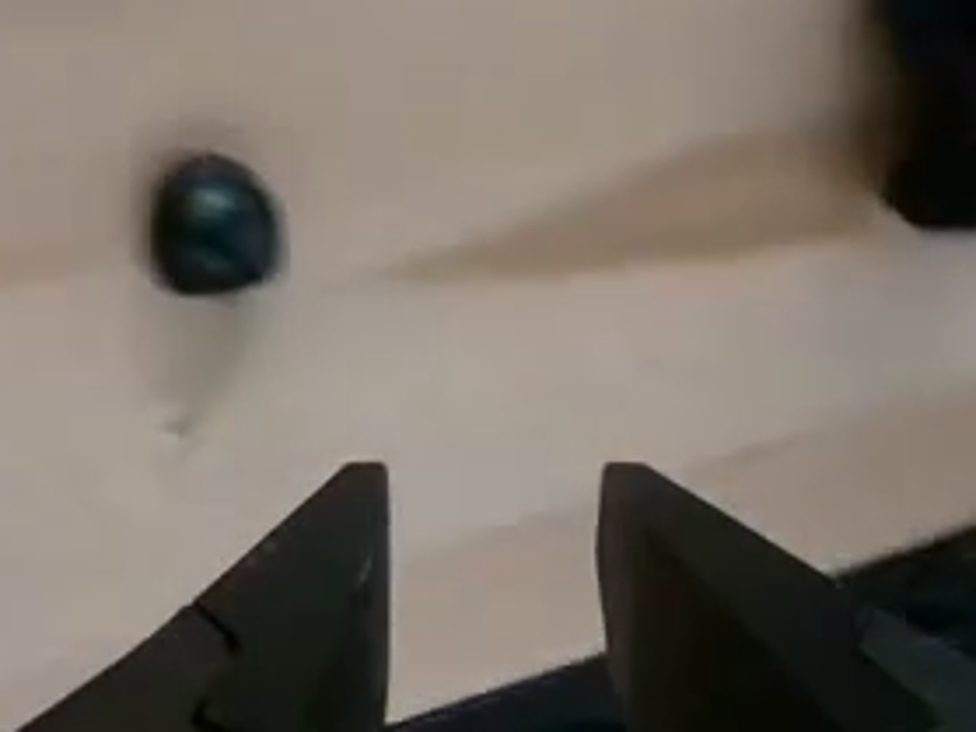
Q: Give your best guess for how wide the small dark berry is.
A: About 2.3 centimeters
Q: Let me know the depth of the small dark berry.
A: About 19.2 centimeters
